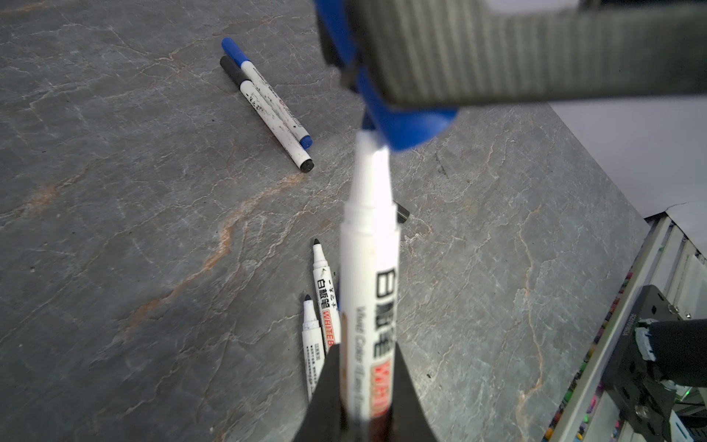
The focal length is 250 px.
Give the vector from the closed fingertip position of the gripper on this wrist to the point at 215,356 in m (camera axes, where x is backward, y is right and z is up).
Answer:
(-0.069, -0.093, -0.034)

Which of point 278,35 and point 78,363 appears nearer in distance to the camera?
point 78,363

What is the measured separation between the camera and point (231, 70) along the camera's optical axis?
0.24 metres

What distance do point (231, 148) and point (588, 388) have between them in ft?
1.36

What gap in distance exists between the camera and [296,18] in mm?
324

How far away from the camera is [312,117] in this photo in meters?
0.27

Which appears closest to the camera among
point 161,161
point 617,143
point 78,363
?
point 78,363

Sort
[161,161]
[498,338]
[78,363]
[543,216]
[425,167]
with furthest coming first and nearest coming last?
[543,216], [425,167], [498,338], [161,161], [78,363]

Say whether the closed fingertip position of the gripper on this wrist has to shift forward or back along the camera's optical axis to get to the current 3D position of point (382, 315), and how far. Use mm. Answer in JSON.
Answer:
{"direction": "back", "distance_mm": 38}

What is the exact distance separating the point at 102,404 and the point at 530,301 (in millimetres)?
354

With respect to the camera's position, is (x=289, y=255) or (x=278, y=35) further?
(x=278, y=35)

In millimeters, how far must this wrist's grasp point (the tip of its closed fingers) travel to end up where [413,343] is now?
133

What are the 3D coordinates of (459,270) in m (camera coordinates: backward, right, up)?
(-0.255, 0.104, -0.050)

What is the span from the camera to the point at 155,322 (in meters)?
0.16

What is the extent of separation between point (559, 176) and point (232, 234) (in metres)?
0.46

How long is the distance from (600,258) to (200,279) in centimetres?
47.7

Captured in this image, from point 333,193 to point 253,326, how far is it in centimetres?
12.4

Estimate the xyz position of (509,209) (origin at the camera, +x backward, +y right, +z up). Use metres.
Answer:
(-0.318, 0.193, 0.010)

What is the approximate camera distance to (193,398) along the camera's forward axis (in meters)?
0.15

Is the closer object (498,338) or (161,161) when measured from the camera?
(161,161)

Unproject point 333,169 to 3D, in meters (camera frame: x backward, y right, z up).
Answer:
(-0.251, -0.025, 0.045)

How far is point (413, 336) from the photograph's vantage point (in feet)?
0.70

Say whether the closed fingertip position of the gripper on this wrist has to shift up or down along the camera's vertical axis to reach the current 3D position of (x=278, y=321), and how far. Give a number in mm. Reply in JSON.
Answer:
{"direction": "down", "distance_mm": 21}

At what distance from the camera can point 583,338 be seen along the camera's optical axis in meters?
0.28

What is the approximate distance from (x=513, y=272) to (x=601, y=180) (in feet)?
1.04

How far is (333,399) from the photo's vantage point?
0.07 meters

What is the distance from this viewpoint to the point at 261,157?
0.23 metres
